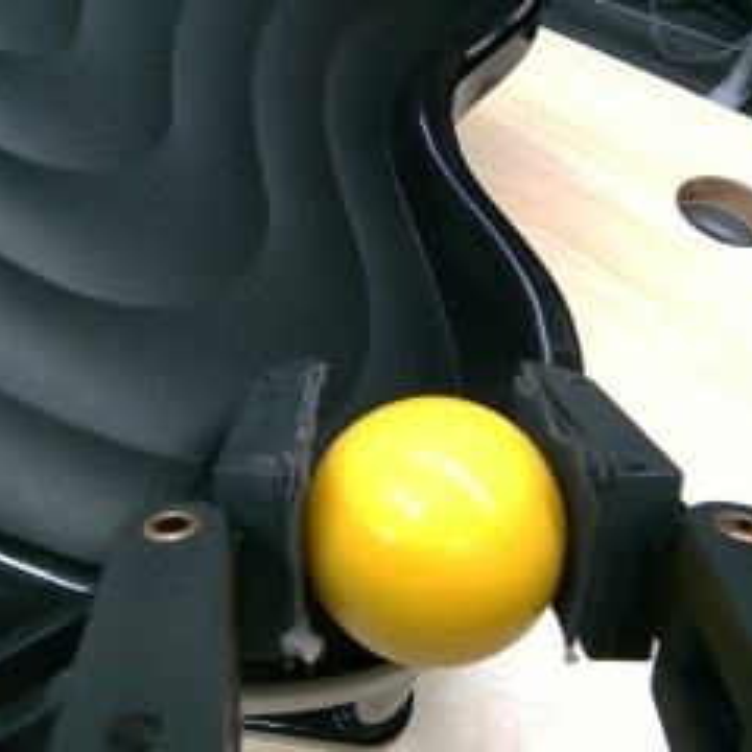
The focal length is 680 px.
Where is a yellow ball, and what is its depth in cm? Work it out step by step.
Position in the image: (433, 524)
Endpoints: (435, 399), (435, 665)
Apparent size = 665 - 399 = 266 px
True size ≈ 3.2 cm
Distance from the camera = focal length · true size / apparent size = 680 · 3.2 / 266 = 8.2 cm
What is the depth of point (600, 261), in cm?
30.0
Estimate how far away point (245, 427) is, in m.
0.083
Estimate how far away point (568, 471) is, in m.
0.083
